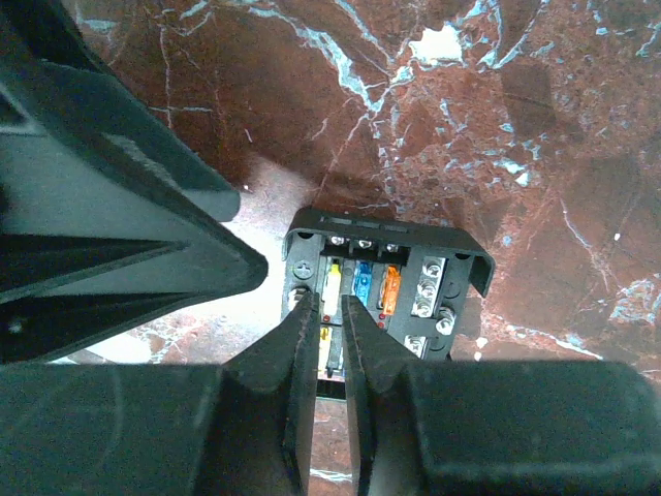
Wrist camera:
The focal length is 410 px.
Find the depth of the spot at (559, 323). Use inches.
Roughly 8 inches from the viewpoint.

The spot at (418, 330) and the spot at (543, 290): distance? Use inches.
The distance is about 3 inches.

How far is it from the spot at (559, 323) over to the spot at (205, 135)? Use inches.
roughly 8 inches

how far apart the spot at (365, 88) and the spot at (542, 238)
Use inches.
My estimate is 4 inches.

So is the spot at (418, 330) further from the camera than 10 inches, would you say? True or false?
false

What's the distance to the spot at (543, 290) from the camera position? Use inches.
The camera is 8 inches from the spot at (543, 290).

